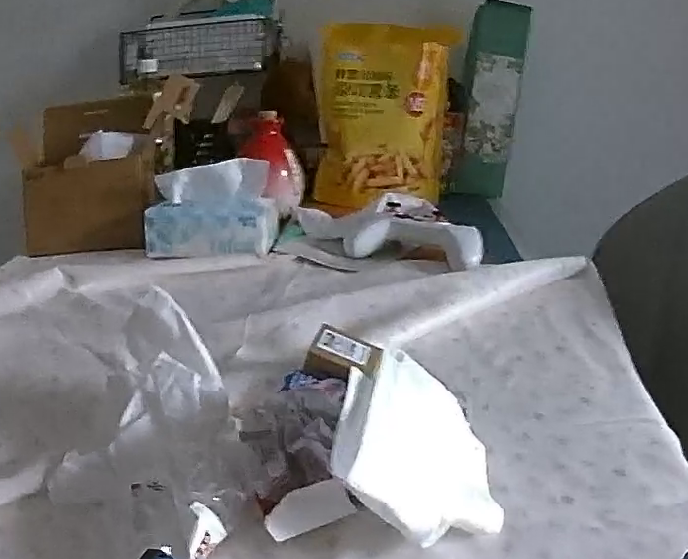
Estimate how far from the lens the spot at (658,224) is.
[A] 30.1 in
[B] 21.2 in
A
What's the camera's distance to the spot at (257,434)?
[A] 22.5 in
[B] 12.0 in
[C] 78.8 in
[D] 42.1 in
B
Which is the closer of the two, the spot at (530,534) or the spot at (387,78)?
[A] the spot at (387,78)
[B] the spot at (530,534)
B
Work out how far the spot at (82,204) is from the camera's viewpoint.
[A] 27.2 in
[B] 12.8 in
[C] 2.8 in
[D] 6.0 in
A
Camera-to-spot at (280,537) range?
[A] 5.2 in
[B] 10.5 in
B
